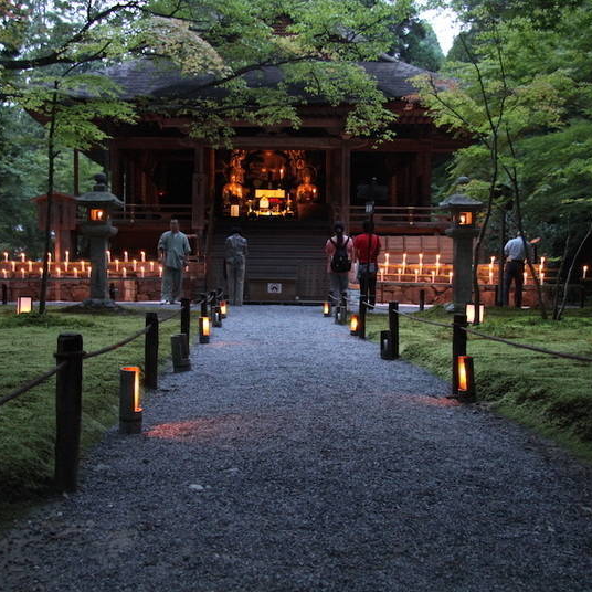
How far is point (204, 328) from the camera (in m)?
9.367
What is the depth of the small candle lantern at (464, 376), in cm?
560.2
